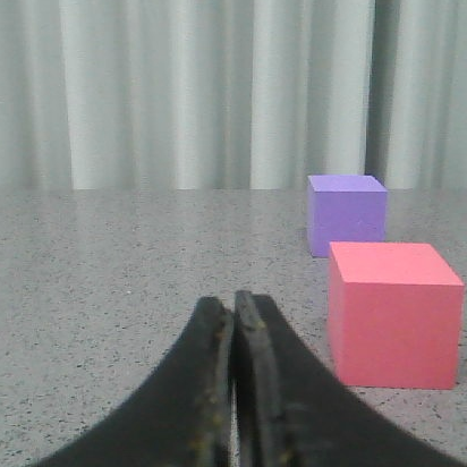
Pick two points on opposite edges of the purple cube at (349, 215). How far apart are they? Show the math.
Actual size ≈ 6.3 cm
Opposite edges: (308, 215), (384, 215)
Apparent size = 384 − 308 = 76 px
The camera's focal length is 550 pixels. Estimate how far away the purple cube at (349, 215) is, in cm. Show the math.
Depth = focal length × actual size / apparent size = 550 × 6.3 / 76 = 45.6 cm
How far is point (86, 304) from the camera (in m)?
0.40
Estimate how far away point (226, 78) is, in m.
0.71
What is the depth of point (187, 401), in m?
0.08
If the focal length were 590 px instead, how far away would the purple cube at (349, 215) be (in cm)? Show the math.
Depth = focal length × actual size / apparent size = 590 × 6.3 / 76 = 48.9 cm
